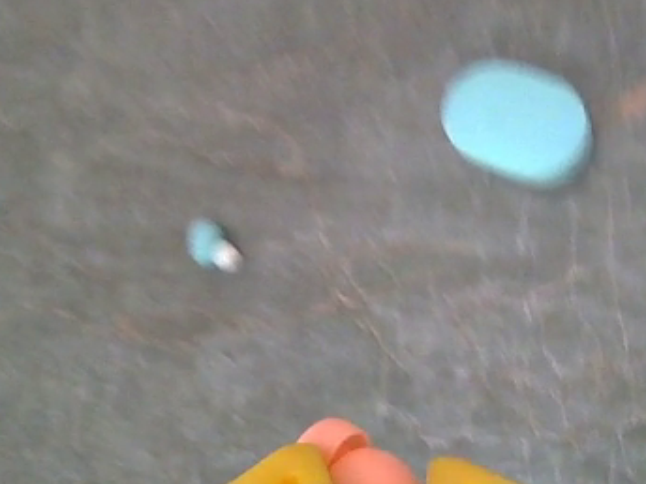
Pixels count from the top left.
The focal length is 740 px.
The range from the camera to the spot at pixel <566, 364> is 284 millimeters.
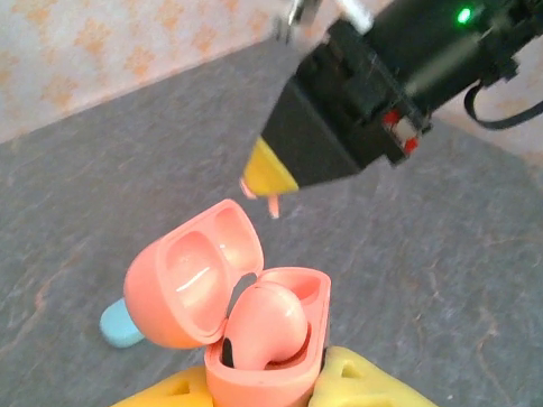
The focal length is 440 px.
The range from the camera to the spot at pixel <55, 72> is 632 millimeters.
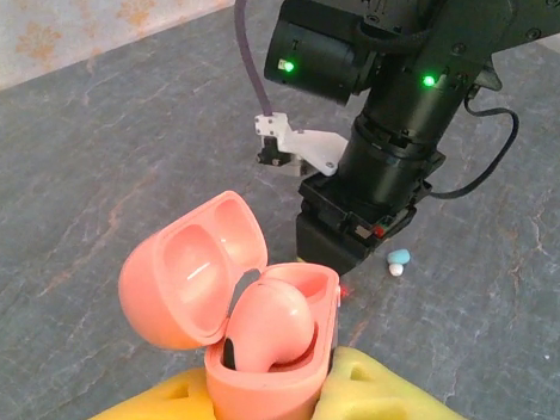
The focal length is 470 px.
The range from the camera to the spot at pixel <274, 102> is 592 millimeters.
